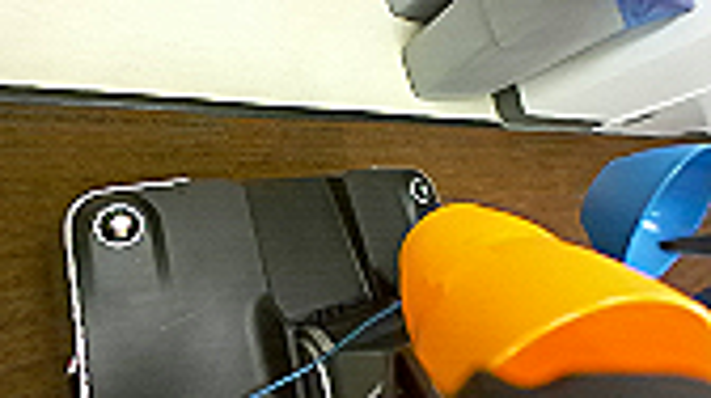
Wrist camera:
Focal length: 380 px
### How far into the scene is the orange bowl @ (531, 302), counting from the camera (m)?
about 0.120 m

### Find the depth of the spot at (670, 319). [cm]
about 12.7 cm

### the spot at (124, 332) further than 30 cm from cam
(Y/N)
Y

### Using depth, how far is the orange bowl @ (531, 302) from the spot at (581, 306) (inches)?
about 0.5 in

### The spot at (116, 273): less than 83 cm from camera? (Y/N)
Y

